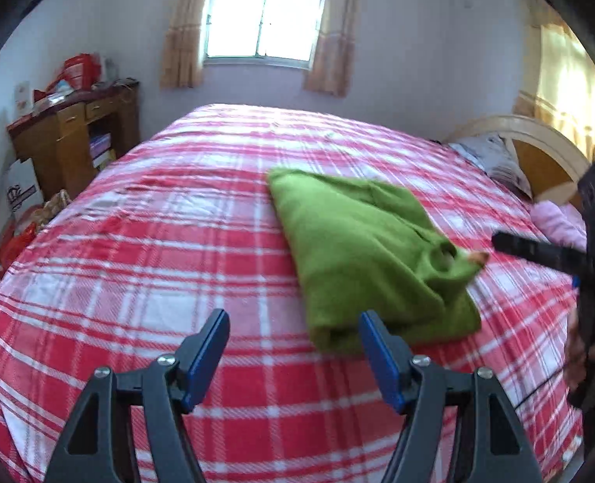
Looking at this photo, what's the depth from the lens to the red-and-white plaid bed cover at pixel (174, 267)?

8.6 inches

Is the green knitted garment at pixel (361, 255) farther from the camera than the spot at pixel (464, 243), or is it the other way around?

the spot at pixel (464, 243)

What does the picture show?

Two black grippers with blue tips are held over a bed where a green garment lies on a plaid cover.

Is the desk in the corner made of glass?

No, the desk looks like brown wood.

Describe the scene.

A bed with a plaid cover fills most of a bedroom, and a loosely folded green garment lies on it. Black gripper fingers with blue tips reach in from the bottom, and another black device is at the right edge near a person's hand. Behind the bed are a wooden desk with items on it, a curtained window and a curved headboard.

